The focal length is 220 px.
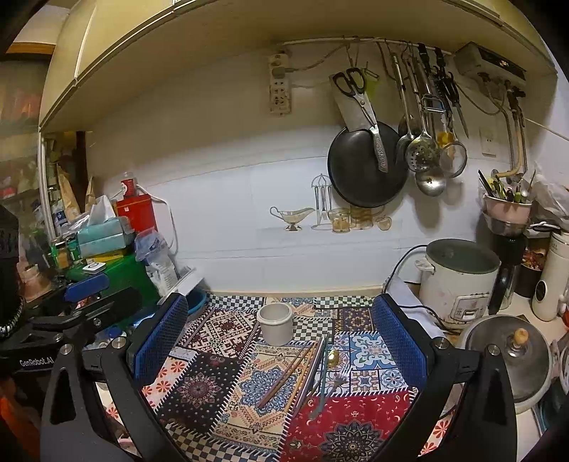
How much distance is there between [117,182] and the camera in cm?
73.2

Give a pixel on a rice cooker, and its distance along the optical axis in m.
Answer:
(460,280), 0.381 m

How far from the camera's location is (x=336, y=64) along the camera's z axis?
1.568 ft

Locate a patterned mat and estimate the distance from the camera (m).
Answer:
(199, 387), 0.397 m

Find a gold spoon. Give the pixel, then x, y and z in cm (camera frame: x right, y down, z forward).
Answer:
[332,357], at (13.1, 29.6, 45.8)

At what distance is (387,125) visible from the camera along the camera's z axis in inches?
19.71

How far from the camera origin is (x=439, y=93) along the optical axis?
1.222 feet

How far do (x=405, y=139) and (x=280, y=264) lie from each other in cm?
53.1

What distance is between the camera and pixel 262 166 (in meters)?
0.623

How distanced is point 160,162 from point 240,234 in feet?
1.295

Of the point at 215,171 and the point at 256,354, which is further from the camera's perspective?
the point at 215,171

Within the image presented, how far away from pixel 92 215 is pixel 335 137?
0.784m

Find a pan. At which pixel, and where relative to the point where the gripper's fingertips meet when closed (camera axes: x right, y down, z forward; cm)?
(366, 166), offset (22.0, -20.7, 37.2)

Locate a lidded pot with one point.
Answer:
(508,359)

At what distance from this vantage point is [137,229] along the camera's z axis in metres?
0.676

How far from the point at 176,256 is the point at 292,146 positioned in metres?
0.576

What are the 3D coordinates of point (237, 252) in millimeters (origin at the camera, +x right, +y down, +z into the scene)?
(-136, 59, 724)

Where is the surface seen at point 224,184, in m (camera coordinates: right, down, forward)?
(-0.168, -0.157, 0.660)

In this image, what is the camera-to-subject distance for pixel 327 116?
54.4cm

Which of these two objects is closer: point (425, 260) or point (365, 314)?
point (425, 260)

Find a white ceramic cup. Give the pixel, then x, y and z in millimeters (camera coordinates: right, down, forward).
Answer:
(275,323), at (-6, 214, 499)

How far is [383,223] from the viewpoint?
61.0 centimetres

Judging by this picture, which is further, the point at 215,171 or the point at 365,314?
the point at 215,171
